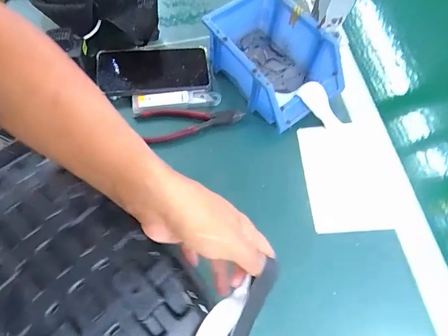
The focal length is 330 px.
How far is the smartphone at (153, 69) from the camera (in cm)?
48.7
